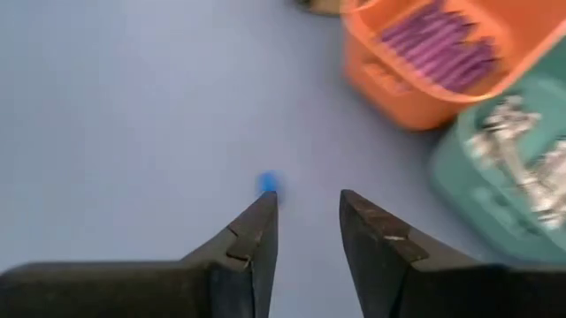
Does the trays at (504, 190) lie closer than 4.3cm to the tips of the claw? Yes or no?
no

